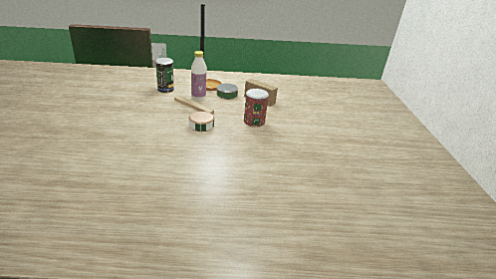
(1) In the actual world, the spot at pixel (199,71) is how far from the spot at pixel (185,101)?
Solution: Roughly 0.119 m.
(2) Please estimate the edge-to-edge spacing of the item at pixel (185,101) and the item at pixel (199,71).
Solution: Roughly 0.028 m.
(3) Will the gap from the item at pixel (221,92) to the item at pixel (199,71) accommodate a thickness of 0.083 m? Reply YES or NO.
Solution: NO.
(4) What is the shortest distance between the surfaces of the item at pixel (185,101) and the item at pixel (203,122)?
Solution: Roughly 0.035 m.
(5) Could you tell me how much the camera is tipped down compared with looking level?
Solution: Roughly 30°.
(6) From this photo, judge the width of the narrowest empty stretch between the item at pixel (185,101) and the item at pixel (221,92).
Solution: Roughly 0.114 m.
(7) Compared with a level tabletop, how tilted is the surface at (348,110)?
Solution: Roughly 0°.
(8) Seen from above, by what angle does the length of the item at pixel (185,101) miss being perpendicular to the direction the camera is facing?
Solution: Roughly 38°.
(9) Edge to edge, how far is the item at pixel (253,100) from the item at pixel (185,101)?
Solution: Roughly 0.114 m.
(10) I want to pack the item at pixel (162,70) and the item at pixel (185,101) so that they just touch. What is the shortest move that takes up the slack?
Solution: Roughly 0.059 m.
